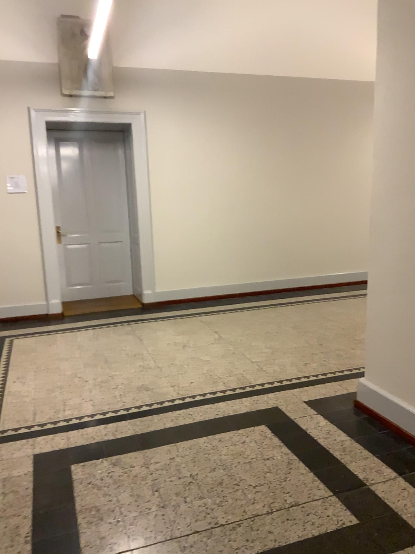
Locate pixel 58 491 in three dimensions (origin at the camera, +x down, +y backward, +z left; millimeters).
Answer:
(1114, -2334, 750)

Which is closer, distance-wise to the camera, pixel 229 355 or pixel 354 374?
pixel 354 374

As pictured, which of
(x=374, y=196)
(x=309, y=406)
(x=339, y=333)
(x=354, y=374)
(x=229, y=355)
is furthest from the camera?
(x=339, y=333)

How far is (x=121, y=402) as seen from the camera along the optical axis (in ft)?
10.9

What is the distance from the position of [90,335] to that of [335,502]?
327 centimetres

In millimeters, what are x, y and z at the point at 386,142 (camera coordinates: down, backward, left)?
(-759, -2736, -1069)

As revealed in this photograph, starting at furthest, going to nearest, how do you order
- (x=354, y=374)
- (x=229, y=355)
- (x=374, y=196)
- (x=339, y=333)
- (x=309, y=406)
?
(x=339, y=333), (x=229, y=355), (x=354, y=374), (x=309, y=406), (x=374, y=196)

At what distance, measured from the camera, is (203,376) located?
3.76m

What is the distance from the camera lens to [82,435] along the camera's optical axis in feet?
9.49

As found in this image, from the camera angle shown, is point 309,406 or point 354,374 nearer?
point 309,406

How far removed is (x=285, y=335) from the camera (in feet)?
15.6

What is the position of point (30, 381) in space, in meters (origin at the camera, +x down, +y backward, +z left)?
(0.90, -3.76, 1.44)

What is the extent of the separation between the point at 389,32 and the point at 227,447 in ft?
8.61

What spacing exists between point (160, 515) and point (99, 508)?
30cm

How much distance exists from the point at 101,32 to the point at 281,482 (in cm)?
373

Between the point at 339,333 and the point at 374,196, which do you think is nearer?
the point at 374,196

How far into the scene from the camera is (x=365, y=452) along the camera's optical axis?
2615 millimetres

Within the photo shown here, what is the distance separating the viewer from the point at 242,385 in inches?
141

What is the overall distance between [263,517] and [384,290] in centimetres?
154

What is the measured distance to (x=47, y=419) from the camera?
10.1 ft

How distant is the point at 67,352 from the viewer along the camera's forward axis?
14.4 ft

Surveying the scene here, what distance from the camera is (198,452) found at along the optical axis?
8.72ft

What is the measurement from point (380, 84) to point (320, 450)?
2.19 m
